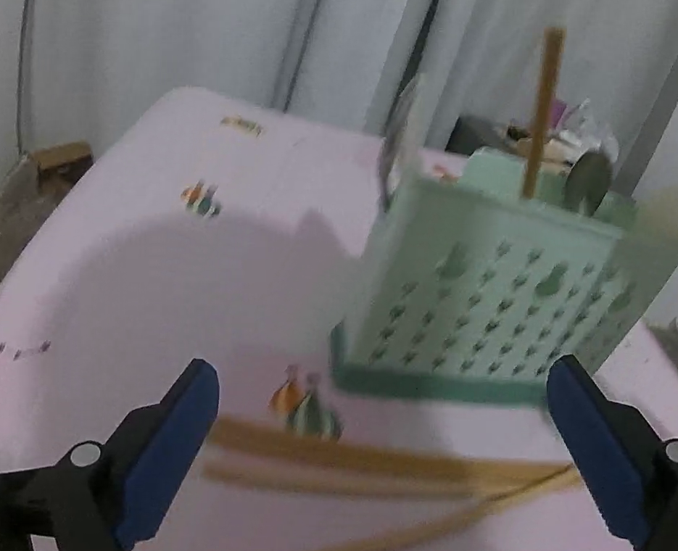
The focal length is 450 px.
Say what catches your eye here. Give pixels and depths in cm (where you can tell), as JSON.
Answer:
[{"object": "mint green perforated utensil basket", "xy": [498, 306], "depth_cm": 21.9}, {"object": "pink table", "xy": [150, 291], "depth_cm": 27.3}, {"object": "wooden chopstick", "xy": [543, 117]}]

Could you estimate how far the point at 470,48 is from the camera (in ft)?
3.462

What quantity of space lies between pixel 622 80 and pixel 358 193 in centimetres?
132.4

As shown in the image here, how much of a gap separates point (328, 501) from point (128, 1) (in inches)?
43.07

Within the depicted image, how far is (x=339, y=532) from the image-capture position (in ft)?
0.605

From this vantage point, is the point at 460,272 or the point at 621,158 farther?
the point at 621,158

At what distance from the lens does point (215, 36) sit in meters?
0.902

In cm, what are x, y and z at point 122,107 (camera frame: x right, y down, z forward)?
(-56.4, -41.4, 98.9)

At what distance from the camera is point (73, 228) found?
0.294m

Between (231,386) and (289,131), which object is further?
(289,131)

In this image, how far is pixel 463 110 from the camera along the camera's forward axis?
122.6 cm

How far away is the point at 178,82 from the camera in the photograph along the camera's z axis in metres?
0.960

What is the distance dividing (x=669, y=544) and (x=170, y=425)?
9.3 cm

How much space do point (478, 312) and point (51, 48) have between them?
4.170 feet

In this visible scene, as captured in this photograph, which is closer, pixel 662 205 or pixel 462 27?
pixel 662 205

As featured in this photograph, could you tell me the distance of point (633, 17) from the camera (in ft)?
3.417

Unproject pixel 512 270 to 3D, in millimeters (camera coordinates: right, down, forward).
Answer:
(82, -2, 202)

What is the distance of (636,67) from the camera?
116.0 centimetres
